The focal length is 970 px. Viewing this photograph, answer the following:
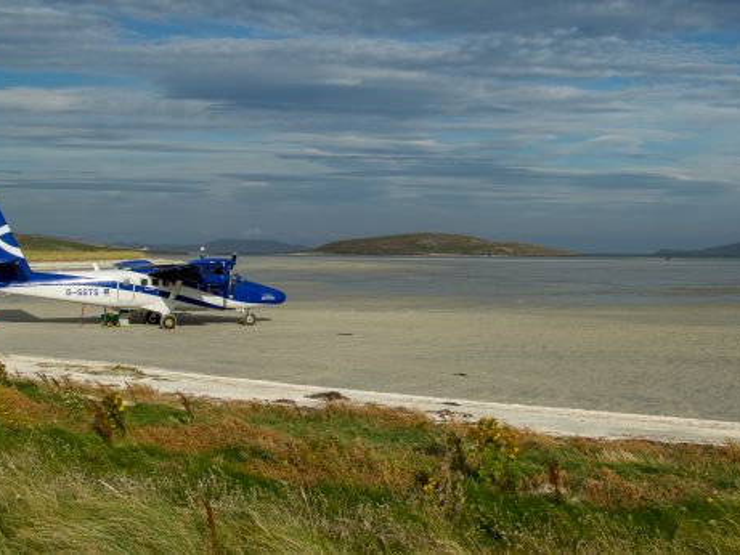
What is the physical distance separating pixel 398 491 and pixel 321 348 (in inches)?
697

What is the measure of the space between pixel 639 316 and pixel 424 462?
1147 inches

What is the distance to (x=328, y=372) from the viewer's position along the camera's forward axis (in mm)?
21583

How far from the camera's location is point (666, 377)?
20674 millimetres

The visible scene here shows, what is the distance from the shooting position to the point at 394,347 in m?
26.6

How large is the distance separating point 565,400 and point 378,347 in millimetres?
9403

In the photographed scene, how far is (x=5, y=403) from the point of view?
12815 mm

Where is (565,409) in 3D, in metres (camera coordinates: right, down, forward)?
(3.33, 2.25, 16.39)

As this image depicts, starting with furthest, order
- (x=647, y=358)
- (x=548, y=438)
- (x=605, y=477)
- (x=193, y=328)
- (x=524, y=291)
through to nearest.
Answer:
(x=524, y=291) > (x=193, y=328) > (x=647, y=358) > (x=548, y=438) > (x=605, y=477)

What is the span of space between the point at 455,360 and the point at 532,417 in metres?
8.59

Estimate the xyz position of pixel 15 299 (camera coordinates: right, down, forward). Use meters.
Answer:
(-16.66, 1.02, 46.53)

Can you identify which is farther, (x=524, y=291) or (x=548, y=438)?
(x=524, y=291)

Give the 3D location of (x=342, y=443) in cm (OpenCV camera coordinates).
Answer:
(-30, 183, 1072)

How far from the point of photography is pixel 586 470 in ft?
33.2

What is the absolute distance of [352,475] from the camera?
30.1 feet

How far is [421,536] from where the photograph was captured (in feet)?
21.6

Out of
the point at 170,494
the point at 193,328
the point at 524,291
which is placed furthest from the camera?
the point at 524,291

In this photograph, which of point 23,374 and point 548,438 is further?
point 23,374

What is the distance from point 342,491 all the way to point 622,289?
5391cm

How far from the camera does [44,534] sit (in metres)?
6.13

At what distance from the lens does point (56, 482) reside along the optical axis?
759 cm

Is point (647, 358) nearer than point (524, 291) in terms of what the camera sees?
Yes

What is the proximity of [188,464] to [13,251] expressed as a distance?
24813 mm
